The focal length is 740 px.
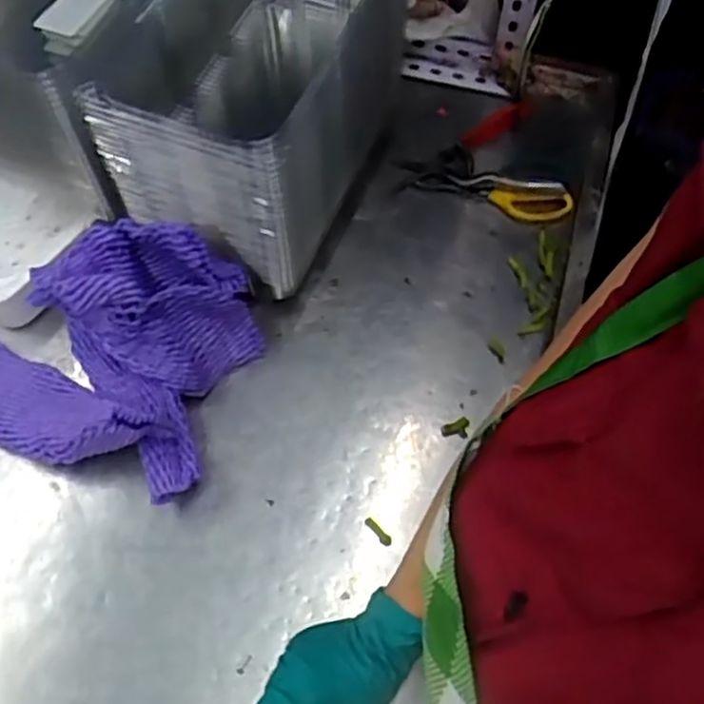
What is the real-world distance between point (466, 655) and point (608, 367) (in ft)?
0.41

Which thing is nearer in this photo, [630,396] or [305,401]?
[630,396]

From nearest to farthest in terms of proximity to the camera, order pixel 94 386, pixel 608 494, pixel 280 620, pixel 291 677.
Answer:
pixel 608 494, pixel 291 677, pixel 280 620, pixel 94 386

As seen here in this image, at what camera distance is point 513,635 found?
0.897 feet

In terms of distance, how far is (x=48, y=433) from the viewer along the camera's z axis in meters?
0.60

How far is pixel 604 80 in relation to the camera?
32.29 inches

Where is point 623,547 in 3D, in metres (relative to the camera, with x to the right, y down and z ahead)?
(0.087, 0.063, 0.237)

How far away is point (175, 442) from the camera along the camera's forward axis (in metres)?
0.60

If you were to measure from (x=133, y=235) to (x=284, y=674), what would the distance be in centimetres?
36.0

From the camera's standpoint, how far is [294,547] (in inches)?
23.65

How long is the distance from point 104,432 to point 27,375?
13.8 centimetres

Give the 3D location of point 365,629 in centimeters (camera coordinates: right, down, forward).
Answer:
(1.0, 20.2, 53.7)

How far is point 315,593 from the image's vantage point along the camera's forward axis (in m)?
0.59

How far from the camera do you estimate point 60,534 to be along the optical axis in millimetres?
606

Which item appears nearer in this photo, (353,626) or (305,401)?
(353,626)

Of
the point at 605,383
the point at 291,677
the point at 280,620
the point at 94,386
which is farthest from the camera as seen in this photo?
the point at 94,386

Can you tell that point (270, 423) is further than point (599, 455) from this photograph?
Yes

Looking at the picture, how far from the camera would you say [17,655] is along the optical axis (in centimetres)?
56.4

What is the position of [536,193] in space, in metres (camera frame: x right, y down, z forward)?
(0.187, -0.161, 0.750)

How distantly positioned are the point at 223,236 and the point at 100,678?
13.89 inches

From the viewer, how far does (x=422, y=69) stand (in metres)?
0.83

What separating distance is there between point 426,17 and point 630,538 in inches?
29.47

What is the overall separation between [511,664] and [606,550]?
0.06m
